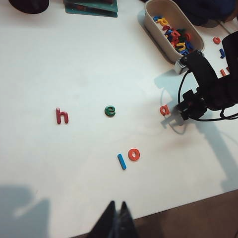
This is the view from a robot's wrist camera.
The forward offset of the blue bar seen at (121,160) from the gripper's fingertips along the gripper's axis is 28.2 cm.
